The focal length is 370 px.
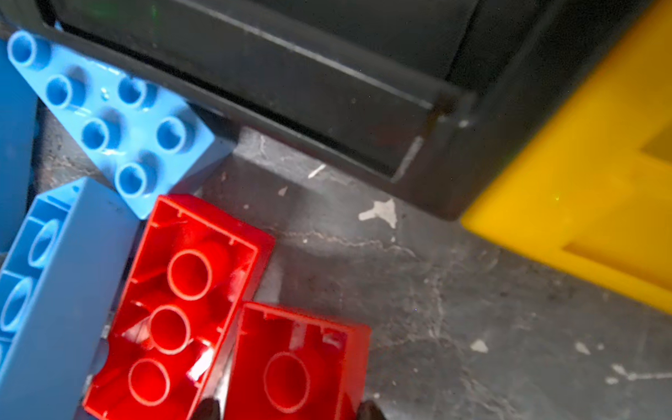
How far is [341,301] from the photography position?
11.7 cm

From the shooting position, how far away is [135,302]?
0.332ft

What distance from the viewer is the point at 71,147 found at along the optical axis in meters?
0.119

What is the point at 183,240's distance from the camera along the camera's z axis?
10.6 cm

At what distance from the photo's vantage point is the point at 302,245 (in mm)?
116

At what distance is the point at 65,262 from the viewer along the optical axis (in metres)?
0.087

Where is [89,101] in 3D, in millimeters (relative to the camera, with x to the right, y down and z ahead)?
(-71, -29, 98)

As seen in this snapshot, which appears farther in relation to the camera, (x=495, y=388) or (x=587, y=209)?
(x=495, y=388)

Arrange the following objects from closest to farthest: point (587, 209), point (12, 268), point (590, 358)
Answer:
point (587, 209)
point (12, 268)
point (590, 358)

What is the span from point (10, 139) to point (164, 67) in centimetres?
7.0

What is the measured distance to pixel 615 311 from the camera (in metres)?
0.113

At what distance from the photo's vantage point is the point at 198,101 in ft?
0.277

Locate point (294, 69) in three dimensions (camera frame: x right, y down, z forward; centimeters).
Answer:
(-0.9, -2.5, 7.1)

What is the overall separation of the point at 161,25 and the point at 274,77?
0.088 feet

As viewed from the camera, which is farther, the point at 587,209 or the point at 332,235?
the point at 332,235

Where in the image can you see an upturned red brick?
[299,350]
